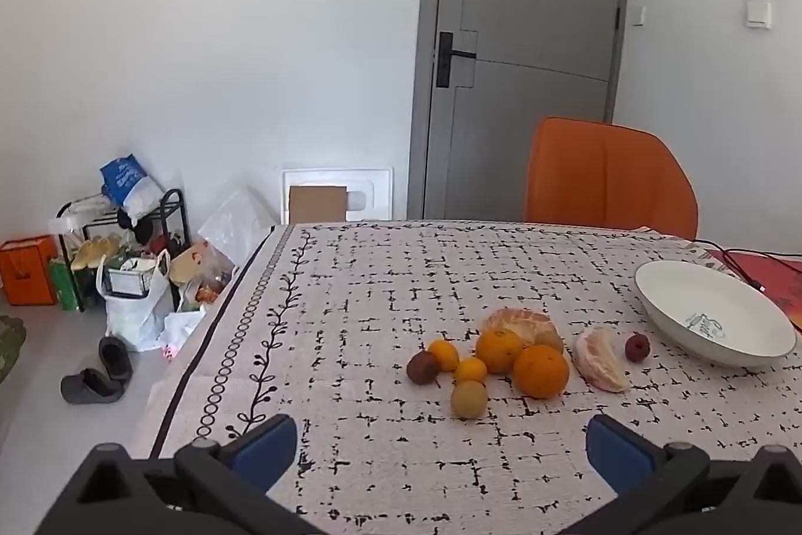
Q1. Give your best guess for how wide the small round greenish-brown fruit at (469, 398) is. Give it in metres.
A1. 0.025m

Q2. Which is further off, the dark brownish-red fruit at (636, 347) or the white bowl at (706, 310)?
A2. The white bowl

